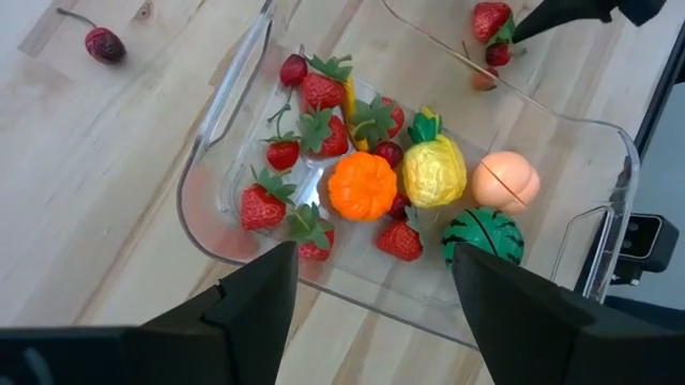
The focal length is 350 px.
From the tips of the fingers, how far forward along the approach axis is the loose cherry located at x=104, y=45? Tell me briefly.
Looks like 14.6 cm.
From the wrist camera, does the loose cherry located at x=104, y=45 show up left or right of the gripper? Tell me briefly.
I'd say left.
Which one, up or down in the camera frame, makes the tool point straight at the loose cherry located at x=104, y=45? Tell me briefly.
I'd say up.
